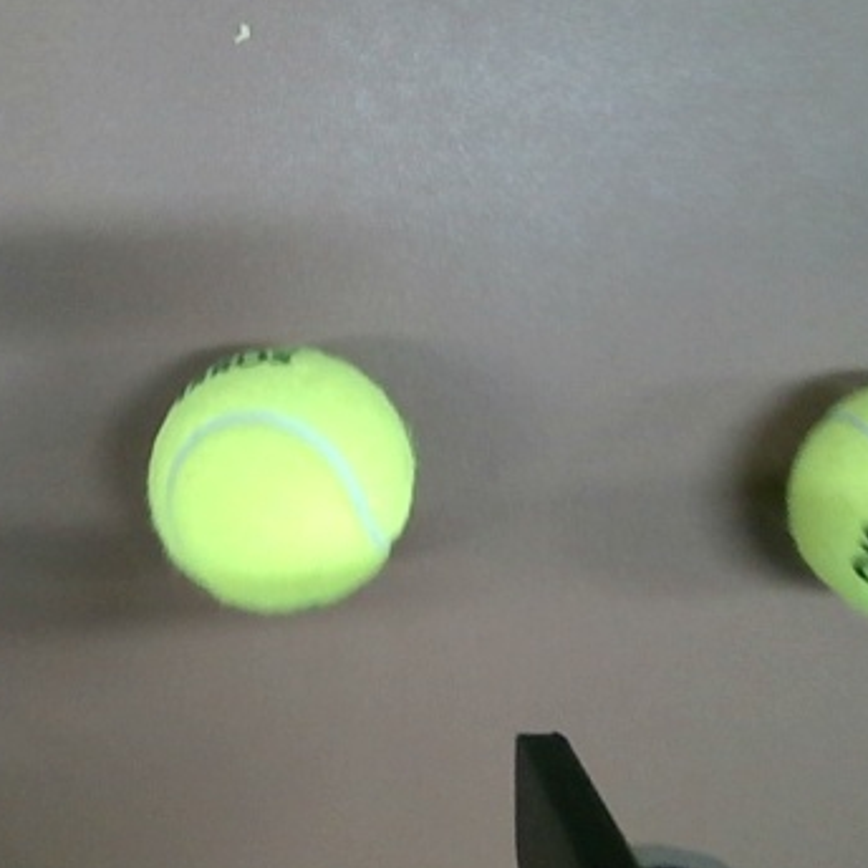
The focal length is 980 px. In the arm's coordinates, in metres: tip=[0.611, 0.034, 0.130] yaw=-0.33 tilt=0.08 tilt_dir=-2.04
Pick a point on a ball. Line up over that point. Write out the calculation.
Ball: at (283, 465)
Spot straight below the gripper: (249, 588)
Gap right in the image ≈ 0.009 m
Gap up in the image ≈ 0.032 m
Image right, in the arm's axes = (cos(yaw), sin(yaw)) = (cos(-0.33), sin(-0.33)) = (0.946, -0.324)
Image up, in the arm's axes = (-sin(yaw), cos(yaw)) = (0.324, 0.946)
Move = gap right · image right + gap up · image up = 0.009 · (0.946, -0.324) + 0.032 · (0.324, 0.946) = (0.019, 0.027) m
New position = tip + move = (0.611, 0.034) + (0.019, 0.027) = (0.630, 0.061) m
Distance to move = √(0.019² + 0.027²) = 0.033 m
Already lined up (within 0.02 m)? 0.033 ≥ 0.02, so no
